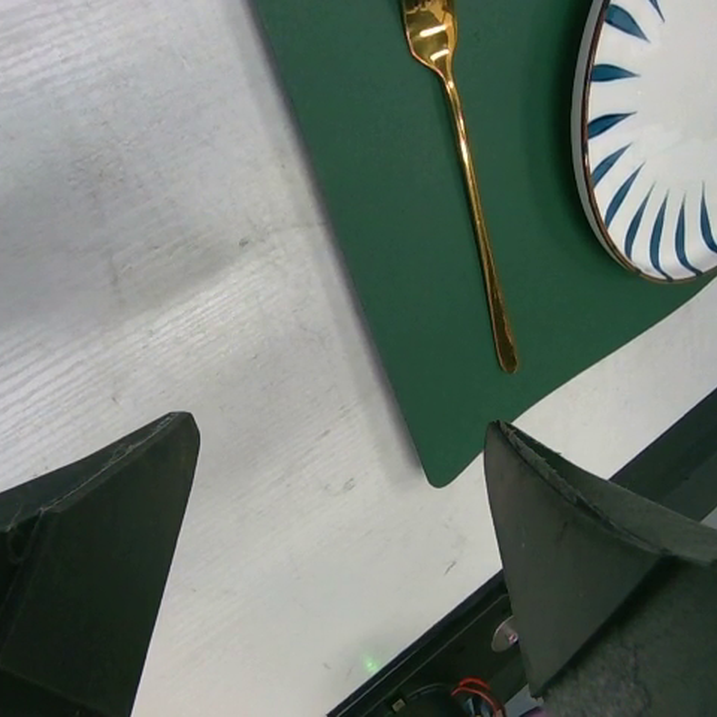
Measured against the claw, the plate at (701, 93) lies right.
The left/right gap between the gripper fingers and the fork measures 3.4 cm to the right.
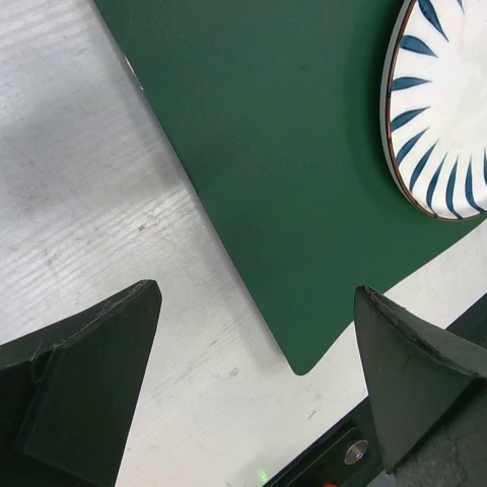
Measured against the claw, the plate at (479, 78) lies right.
